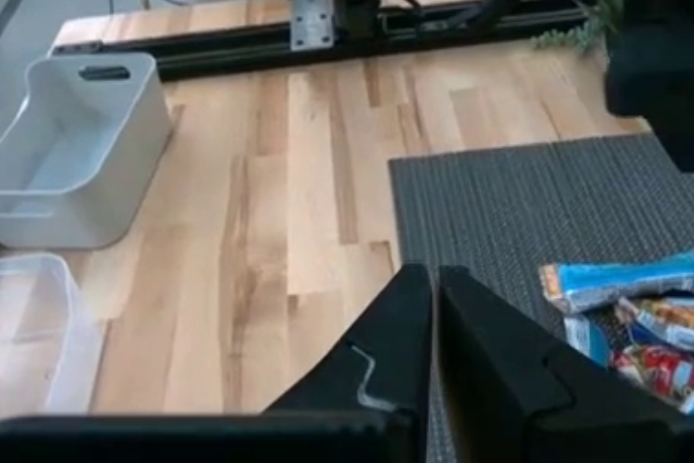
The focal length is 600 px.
Can I get the width of the white bin at [24, 202]? Report lengths in cm.
21.9cm

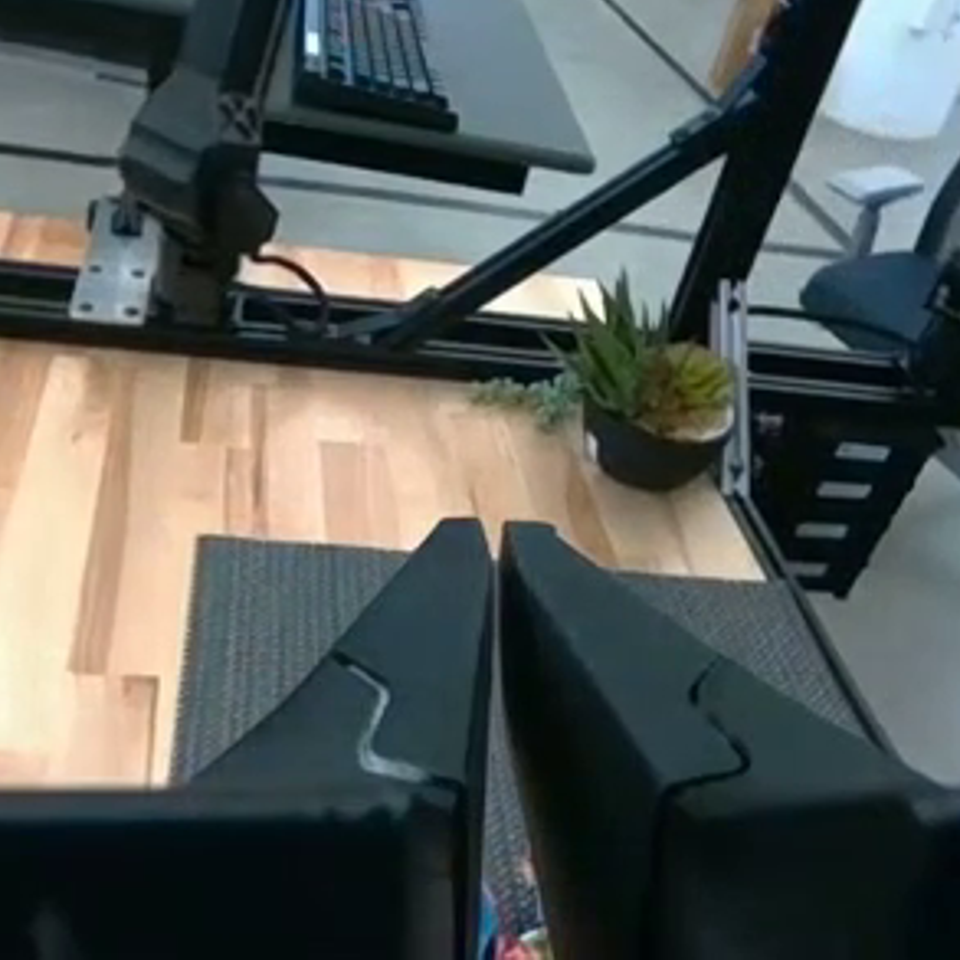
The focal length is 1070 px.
Can I get the width of the small potted plant? Report lengths in cm.
11.7cm

